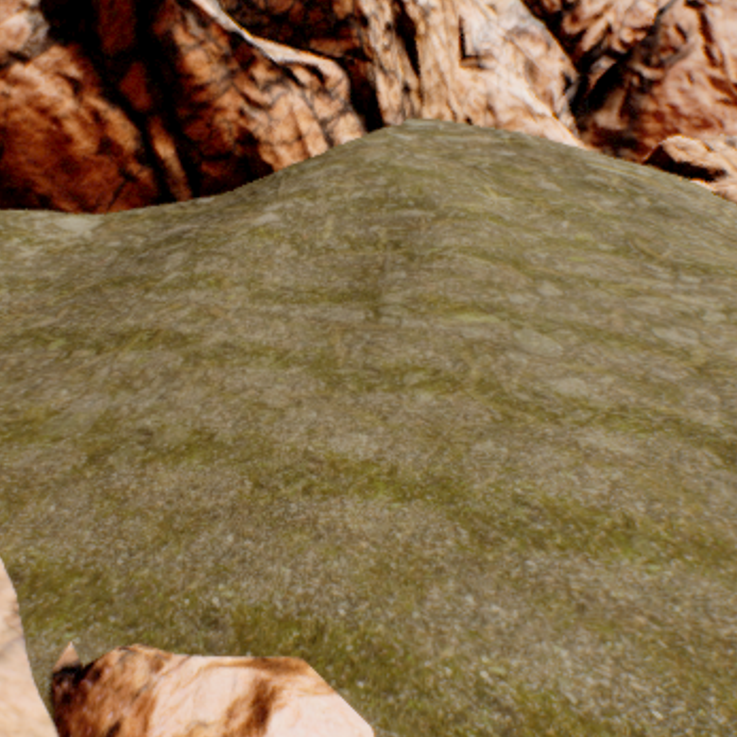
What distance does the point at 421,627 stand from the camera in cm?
738

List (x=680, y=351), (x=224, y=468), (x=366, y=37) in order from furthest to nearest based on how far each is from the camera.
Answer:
(x=366, y=37) > (x=680, y=351) > (x=224, y=468)

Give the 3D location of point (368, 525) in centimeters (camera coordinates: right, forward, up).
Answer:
(-5, 881, -199)

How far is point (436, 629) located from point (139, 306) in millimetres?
11241

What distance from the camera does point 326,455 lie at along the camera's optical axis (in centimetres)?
1023

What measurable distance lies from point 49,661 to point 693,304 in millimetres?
15013

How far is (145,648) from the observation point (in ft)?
23.3

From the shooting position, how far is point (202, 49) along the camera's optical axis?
24.1 meters

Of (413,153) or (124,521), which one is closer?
(124,521)

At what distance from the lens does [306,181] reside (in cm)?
2312

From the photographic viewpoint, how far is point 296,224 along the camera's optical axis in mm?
19923

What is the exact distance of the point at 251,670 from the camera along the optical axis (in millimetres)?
6509

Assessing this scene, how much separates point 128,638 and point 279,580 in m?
1.79

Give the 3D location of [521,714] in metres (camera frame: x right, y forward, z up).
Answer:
(1.35, 6.56, -3.15)

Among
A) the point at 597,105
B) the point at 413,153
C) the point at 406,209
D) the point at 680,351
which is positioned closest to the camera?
the point at 680,351

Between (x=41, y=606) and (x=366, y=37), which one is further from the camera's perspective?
(x=366, y=37)

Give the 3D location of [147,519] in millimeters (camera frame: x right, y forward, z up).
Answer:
(-3065, 9112, -2069)

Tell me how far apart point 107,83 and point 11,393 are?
15714mm

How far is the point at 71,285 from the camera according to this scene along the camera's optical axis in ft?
60.6

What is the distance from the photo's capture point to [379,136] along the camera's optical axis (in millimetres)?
27276

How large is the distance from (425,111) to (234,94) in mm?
11363

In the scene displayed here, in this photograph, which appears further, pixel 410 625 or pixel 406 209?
pixel 406 209

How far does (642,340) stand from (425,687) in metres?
9.65
